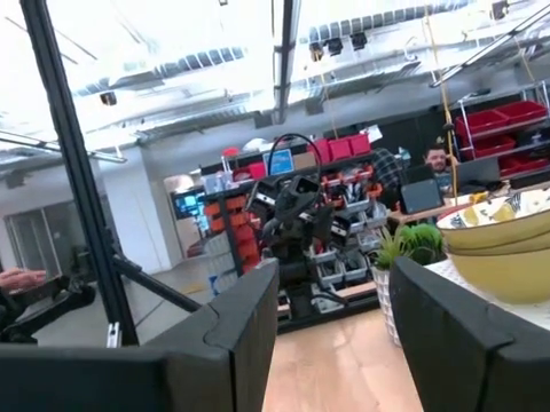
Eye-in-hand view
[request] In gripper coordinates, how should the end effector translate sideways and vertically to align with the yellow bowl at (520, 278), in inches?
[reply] 6.6 inches right / 3.9 inches down
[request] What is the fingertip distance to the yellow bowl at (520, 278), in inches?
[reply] around 9.9 inches
